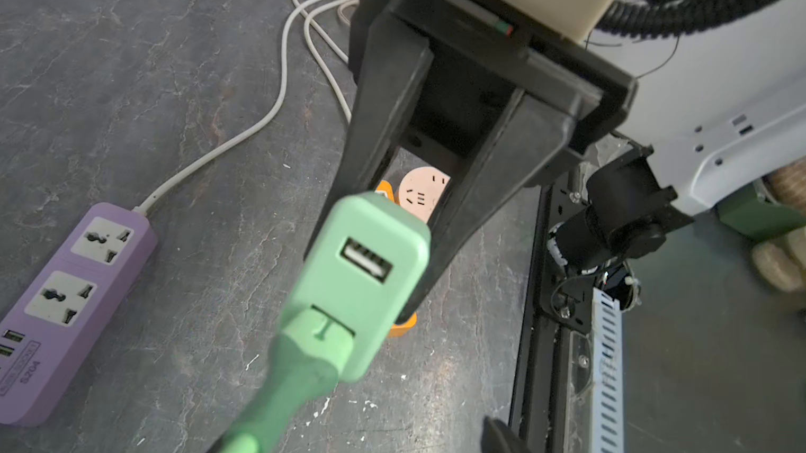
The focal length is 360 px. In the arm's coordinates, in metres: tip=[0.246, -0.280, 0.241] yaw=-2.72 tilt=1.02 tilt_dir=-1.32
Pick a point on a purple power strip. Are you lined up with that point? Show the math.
Purple power strip: at (10, 383)
Spot straight below the gripper: (290, 452)
Offset right in the picture: about -0.191 m
Offset up in the picture: about 0.038 m
Picture right, in the arm's axes = (cos(yaw), sin(yaw)) = (cos(-2.72), sin(-2.72)) = (-0.912, -0.409)
Picture up, in the arm's axes = (-sin(yaw), cos(yaw)) = (0.409, -0.912)
Move = offset right * picture right + offset up * picture up = -0.191 * (-0.912, -0.409) + 0.038 * (0.409, -0.912) = (0.190, 0.043) m
Goal = tip + move = (0.246, -0.280) + (0.190, 0.043) = (0.436, -0.237) m
Length of the move = sqrt(0.190^2 + 0.043^2) = 0.195 m
Lined up (within 0.02 m)? 0.195 >= 0.02, so no
